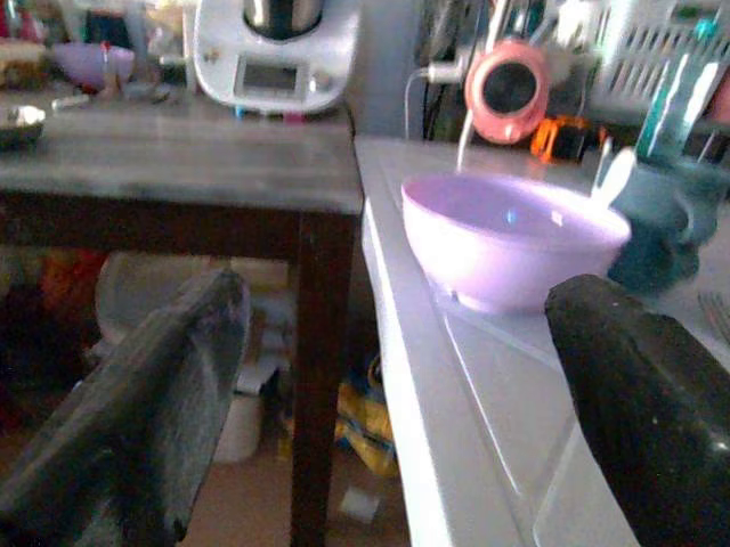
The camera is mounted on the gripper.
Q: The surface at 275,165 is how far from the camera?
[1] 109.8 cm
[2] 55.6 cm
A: [2]
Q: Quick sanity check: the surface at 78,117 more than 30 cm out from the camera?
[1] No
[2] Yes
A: [2]
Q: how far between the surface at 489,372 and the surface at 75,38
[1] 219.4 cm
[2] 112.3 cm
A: [2]
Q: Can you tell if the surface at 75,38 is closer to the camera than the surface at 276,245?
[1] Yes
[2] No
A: [2]
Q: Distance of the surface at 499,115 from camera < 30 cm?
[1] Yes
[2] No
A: [2]
